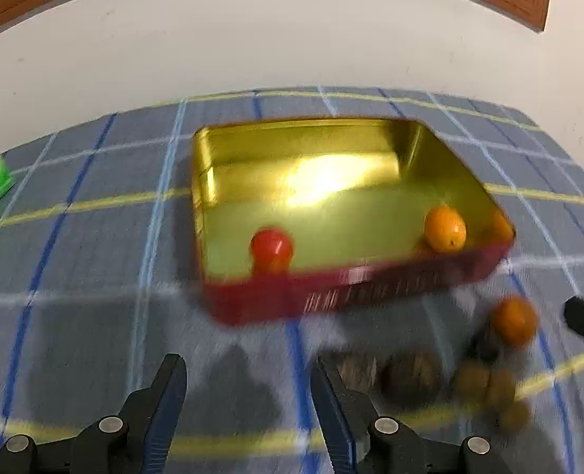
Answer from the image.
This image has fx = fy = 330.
<question>Checking: how far is the larger orange at (513, 321) from my camera right now? Roughly is fine.</question>
<answer>~7 in</answer>
<question>What's the distance from my viewpoint to the red fruit at (272, 247)? Roughly is fine.</question>
<answer>~8 in</answer>
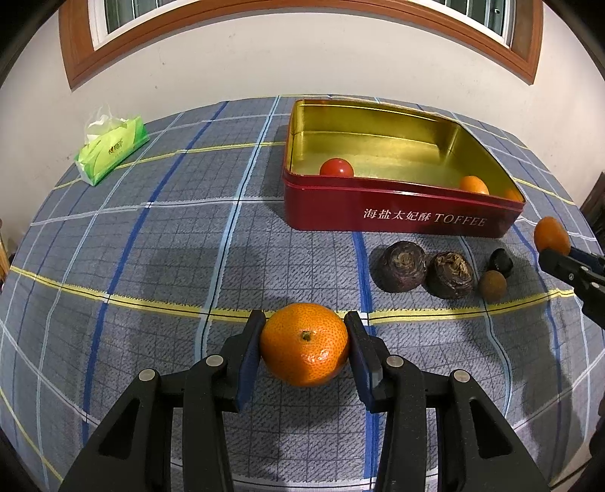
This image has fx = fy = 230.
<question>Checking: how far is the tin at (400, 189) from my camera right now? Roughly is fine.</question>
<answer>~6 in</answer>
<question>What's the distance from my viewpoint to the spot at (205, 206)? Roughly is fine.</question>
<answer>~8 in</answer>
